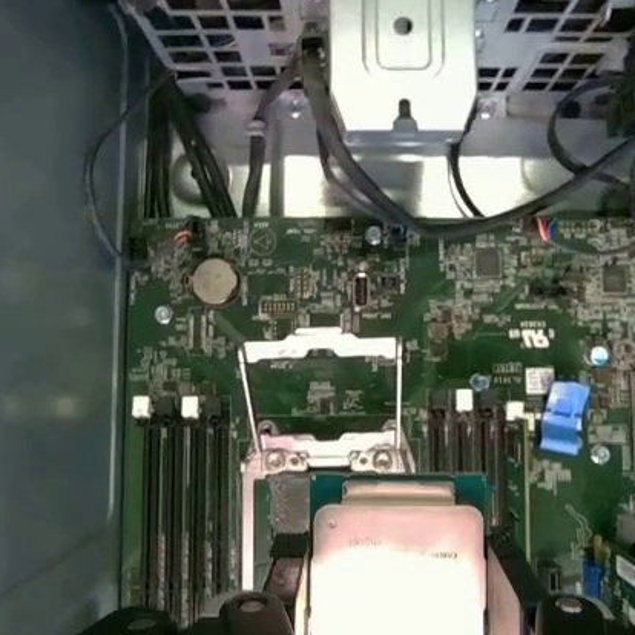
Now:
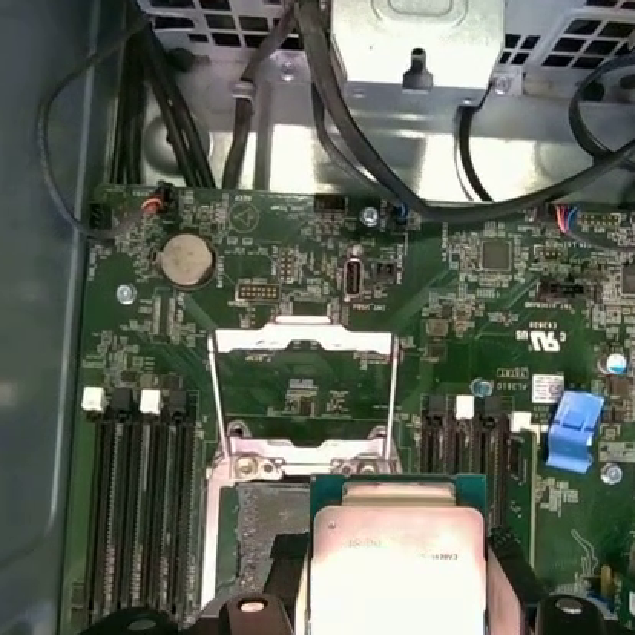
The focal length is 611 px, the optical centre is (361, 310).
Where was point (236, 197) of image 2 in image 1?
[255, 224]
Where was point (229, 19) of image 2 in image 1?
[241, 69]
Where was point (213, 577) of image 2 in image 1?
[252, 558]
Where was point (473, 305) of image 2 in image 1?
[469, 310]
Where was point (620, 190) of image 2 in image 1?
[598, 199]
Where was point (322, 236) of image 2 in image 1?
[333, 255]
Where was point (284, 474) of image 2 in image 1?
[309, 466]
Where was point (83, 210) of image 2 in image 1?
[123, 244]
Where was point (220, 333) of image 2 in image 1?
[247, 346]
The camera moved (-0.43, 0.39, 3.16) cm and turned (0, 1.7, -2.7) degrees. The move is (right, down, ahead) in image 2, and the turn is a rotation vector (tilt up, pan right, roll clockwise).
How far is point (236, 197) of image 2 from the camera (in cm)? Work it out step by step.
Match in image 1: (255, 224)
Lens distortion: small
With the camera's turn undone = (255, 224) rotated by (0, -1.7, 2.7) degrees = (240, 218)
Shift in y = 218 - 197 = 21 px
Pixels from centre = 218 - 310 = -92 px
Depth = (focal length * move down - pixels from centre * move ahead) / shift = (611 * 0.39 - (-92) * 3.16) / 21 = (238.29 - (-290.72)) / 21 = 529.01 / 21 = 25.2 cm
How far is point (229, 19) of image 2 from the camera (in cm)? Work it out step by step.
Match in image 1: (241, 69)
Lens distortion: small
With the camera's turn undone = (241, 69) rotated by (0, -1.7, 2.7) degrees = (234, 62)
Shift in y = 62 - 19 = 43 px
Pixels from centre = 62 - 310 = -248 px
Depth = (focal length * move down - pixels from centre * move ahead) / shift = (611 * 0.39 - (-248) * 3.16) / 43 = (238.29 - (-783.68)) / 43 = 1021.97 / 43 = 23.8 cm
